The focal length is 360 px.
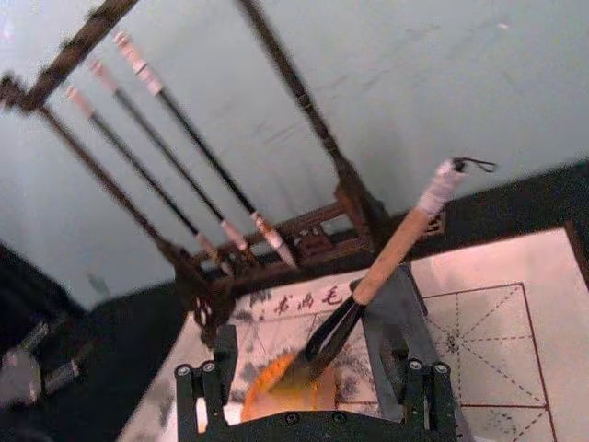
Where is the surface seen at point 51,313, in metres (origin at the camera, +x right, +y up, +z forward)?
(-0.596, -0.229, 0.891)

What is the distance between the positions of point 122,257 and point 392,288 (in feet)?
2.038

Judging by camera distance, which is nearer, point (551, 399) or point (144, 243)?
point (551, 399)

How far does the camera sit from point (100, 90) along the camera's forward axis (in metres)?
0.480

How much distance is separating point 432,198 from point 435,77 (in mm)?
197

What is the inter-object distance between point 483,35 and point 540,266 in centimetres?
20.4

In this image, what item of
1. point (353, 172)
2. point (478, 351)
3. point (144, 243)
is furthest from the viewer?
point (144, 243)

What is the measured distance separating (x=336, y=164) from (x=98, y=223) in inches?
21.73

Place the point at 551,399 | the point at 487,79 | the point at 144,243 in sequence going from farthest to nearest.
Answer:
1. the point at 144,243
2. the point at 487,79
3. the point at 551,399

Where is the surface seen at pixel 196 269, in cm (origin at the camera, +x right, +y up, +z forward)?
(-11.9, -5.9, 44.9)

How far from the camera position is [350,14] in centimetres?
33.6

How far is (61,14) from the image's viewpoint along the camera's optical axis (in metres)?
0.424

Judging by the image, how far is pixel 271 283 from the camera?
0.499 m

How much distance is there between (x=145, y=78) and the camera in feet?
0.962

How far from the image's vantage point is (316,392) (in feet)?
0.979

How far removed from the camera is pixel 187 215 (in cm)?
58.5

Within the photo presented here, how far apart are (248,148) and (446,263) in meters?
0.273

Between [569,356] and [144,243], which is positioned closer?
[569,356]

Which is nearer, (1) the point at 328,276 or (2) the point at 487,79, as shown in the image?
(2) the point at 487,79

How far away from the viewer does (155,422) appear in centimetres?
41.4

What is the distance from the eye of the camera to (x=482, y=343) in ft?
0.881

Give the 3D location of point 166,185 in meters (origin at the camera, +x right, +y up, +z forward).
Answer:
(-0.195, 0.055, 0.559)

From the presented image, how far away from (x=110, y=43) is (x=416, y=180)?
15.65 inches
